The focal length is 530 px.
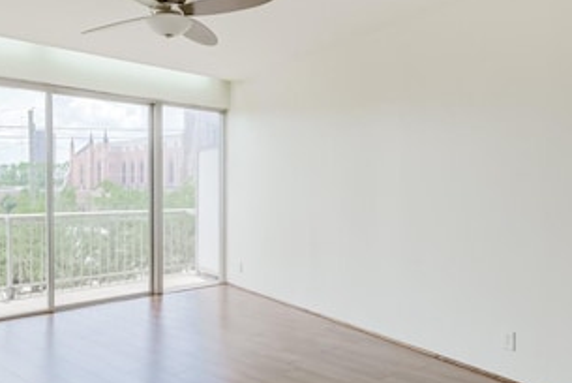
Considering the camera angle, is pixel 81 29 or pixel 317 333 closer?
pixel 81 29

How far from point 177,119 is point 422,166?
110 inches

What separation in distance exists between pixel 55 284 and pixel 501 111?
4.02 metres

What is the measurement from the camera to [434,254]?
4.23m

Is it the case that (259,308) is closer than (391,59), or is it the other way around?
(391,59)

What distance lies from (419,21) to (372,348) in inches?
98.5

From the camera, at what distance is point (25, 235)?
15.6 feet

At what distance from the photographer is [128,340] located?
4.01 m

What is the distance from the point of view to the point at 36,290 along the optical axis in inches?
195

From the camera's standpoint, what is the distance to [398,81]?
14.6 feet

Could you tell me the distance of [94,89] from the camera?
4.89m

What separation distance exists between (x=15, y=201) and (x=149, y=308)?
1.64 metres

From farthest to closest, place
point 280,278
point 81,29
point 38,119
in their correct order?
point 280,278 → point 38,119 → point 81,29

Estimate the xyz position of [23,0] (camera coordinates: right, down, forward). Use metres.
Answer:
(-1.74, -1.27, 3.20)

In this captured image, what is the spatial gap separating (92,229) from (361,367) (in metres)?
3.07

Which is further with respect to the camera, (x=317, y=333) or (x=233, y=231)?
(x=233, y=231)

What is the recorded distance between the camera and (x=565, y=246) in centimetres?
353

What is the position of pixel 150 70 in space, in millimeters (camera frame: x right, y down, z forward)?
(-1437, -1284, 5385)

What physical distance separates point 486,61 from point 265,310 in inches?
113

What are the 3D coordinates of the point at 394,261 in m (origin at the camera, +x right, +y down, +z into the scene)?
(0.81, 0.55, 4.51)

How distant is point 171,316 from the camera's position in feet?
15.7

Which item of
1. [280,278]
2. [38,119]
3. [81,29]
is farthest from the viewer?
[280,278]

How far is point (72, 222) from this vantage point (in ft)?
16.9
